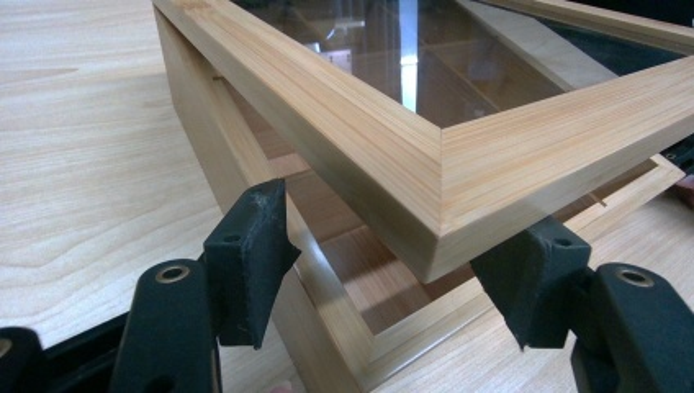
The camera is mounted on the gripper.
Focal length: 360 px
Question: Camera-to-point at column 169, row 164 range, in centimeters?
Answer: 22.5 cm

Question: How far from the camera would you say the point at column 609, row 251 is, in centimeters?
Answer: 25.2 cm

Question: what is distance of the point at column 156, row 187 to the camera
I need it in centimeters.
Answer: 21.3 cm

